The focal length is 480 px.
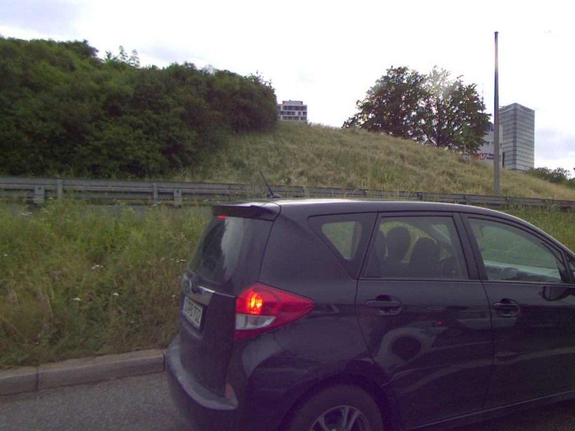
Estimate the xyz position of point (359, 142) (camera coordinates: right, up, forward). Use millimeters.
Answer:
(5667, 5488, 36858)

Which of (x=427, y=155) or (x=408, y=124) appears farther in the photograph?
(x=408, y=124)

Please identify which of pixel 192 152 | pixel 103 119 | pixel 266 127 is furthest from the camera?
pixel 266 127

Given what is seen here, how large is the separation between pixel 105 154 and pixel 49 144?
2.18m

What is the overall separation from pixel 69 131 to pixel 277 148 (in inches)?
494

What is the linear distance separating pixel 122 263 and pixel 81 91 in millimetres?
18968

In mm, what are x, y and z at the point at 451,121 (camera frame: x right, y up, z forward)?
(17815, 9788, 50230)

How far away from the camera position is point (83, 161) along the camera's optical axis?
21.2 meters

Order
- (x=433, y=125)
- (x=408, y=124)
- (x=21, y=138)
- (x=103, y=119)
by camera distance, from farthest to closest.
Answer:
(x=408, y=124) > (x=433, y=125) > (x=103, y=119) > (x=21, y=138)

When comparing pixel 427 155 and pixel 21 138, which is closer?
pixel 21 138

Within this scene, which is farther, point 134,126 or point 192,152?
point 192,152

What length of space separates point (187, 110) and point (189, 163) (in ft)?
9.01

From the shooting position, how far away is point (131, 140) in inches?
891

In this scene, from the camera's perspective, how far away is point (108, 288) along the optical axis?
215 inches

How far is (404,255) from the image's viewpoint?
10.2ft

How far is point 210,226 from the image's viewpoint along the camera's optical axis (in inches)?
101

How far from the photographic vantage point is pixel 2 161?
68.2ft

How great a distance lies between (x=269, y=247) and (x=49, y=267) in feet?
13.9

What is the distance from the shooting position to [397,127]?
51376 millimetres

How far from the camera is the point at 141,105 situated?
24.4m

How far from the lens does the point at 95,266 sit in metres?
5.99

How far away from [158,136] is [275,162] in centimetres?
692

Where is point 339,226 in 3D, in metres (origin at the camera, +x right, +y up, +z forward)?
(0.30, -0.06, 2.74)
